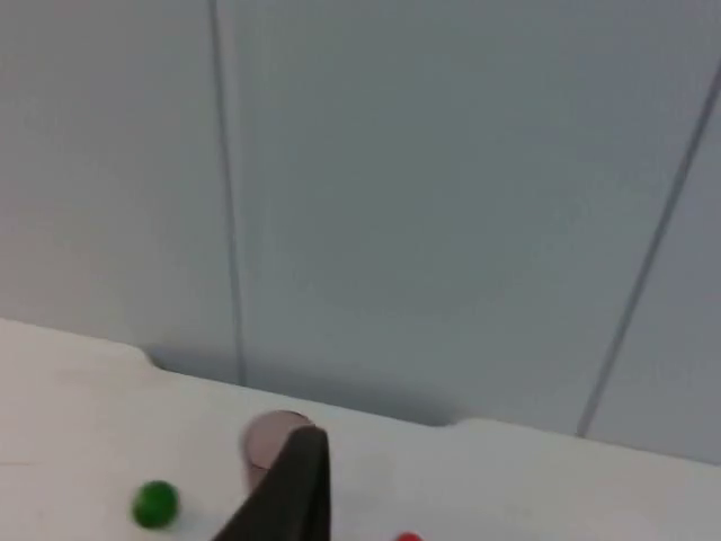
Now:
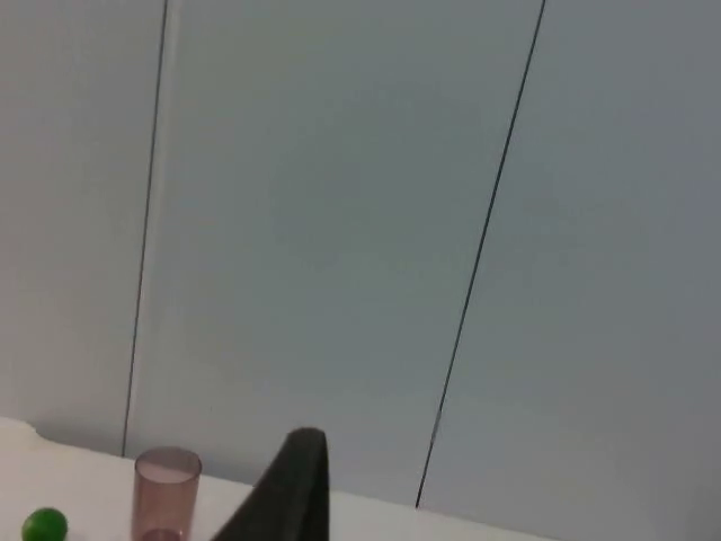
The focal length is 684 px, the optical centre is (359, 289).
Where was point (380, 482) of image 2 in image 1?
[532, 410]
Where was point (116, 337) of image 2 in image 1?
[208, 262]
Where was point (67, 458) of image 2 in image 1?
[180, 390]
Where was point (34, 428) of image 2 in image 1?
[146, 350]
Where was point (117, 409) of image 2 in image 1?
[226, 333]
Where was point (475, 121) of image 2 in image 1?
out of view
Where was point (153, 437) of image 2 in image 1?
[269, 360]
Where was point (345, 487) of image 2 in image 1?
[489, 413]
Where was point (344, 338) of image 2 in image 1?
[480, 260]
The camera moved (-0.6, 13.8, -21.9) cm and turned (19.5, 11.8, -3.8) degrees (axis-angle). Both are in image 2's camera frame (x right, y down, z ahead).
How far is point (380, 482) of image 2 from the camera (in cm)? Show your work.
In image 1: (532, 410)
Lens distortion: small
Corrected for the turn = (532, 410) rotated by (-19.5, -11.8, 3.8) degrees = (382, 677)
Shift in y = 677 - 482 = 195 px
Pixels from centre = 677 - 289 = 388 px
Depth = (focal length * move down - pixels from centre * move ahead) / shift = (684 * 13.8 - 388 * (-21.9)) / 195 = (9439.2 - (-8497.2)) / 195 = 17936.4 / 195 = 92.0 cm
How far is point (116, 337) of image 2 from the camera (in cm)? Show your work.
In image 1: (208, 262)
Lens distortion: small
Corrected for the turn = (208, 262) rotated by (-19.5, -11.8, 3.8) degrees = (33, 492)
Shift in y = 492 - 337 = 155 px
Pixels from centre = 492 - 289 = 203 px
Depth = (focal length * move down - pixels from centre * move ahead) / shift = (684 * 13.8 - 203 * (-21.9)) / 155 = (9439.2 - (-4445.7)) / 155 = 13884.9 / 155 = 89.6 cm
